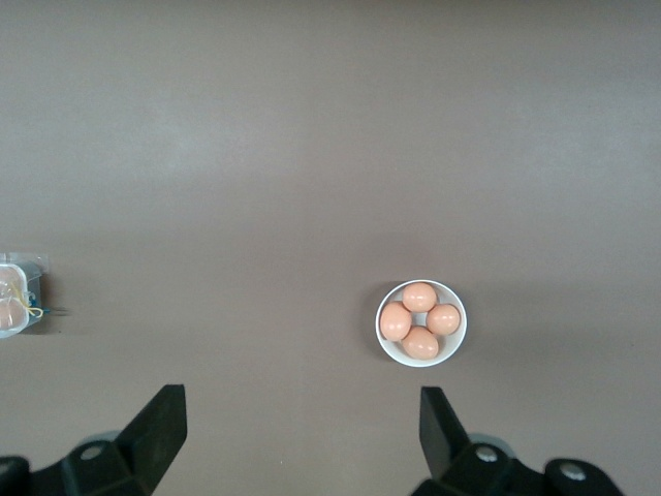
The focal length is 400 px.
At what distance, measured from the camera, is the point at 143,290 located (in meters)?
0.581

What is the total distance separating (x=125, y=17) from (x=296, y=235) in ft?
1.219

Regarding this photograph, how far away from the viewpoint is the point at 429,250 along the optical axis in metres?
0.556

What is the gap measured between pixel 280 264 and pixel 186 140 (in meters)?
0.215

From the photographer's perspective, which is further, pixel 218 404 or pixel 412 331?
pixel 218 404

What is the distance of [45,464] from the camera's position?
621 mm

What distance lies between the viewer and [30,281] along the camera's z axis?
1.858ft

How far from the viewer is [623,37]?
1.677ft

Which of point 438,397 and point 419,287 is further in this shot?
point 419,287

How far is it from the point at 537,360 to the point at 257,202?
45.8 centimetres

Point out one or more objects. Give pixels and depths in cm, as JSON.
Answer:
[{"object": "box", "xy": [12, 300], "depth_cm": 54.2}]

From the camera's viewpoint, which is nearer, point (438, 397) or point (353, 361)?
point (438, 397)

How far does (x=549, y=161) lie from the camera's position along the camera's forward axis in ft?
1.753

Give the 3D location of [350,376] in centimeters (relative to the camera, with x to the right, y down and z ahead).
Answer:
(2.6, 18.5, 58.4)

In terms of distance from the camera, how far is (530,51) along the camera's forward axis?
1.696ft

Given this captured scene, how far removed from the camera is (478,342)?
0.570 m

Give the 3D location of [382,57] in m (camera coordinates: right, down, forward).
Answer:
(0.066, -0.254, 0.525)

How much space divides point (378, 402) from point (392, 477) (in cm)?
12.4
